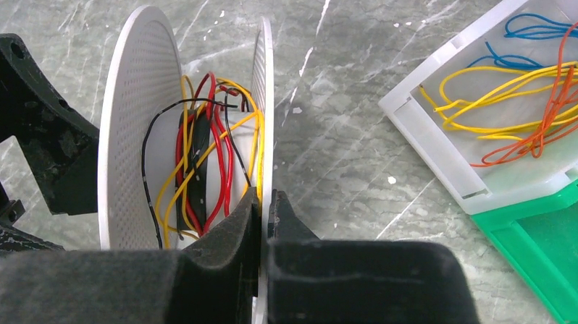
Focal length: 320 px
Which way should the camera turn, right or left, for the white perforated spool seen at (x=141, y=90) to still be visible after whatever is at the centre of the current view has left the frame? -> Left
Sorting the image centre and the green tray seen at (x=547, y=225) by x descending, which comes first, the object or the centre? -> The object
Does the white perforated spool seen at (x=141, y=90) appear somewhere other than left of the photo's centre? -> No
